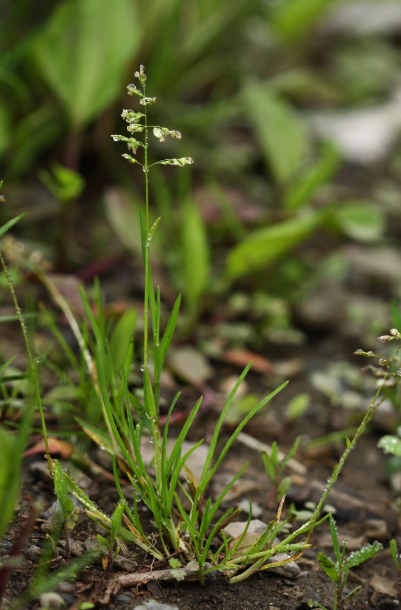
Question: what depth is the broad green leaf in background seen at x=195, y=254 at
A: 168 mm
B: 1707 mm
C: 364 mm
D: 789 mm
Answer: C: 364 mm

Question: Where along the depth axis is the poa annua specimen seen at x=141, y=421, counting from the camera?
A: 448 mm
B: 243 mm
Answer: B: 243 mm

Question: the depth at the weed seedling seen at x=65, y=504?
A: 58 mm
B: 114 mm
C: 222 mm
Answer: C: 222 mm

Question: Let me check the distance from the thin green stem seen at x=146, y=247 to the weed seedling seen at x=65, y=504.
A: 140 mm
B: 74 mm
C: 39 mm
D: 265 mm
Answer: B: 74 mm

